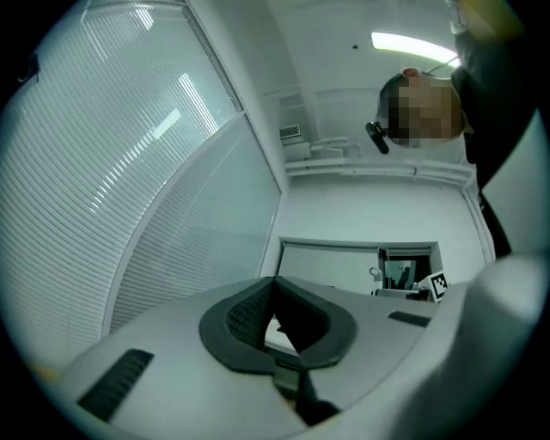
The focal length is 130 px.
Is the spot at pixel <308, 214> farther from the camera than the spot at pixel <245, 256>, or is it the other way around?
spot at pixel <308, 214>
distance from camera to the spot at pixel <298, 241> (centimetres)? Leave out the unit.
174
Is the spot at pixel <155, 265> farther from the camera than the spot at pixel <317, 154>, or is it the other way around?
spot at pixel <317, 154>
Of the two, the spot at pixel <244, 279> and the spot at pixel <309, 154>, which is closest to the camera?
spot at pixel <244, 279>
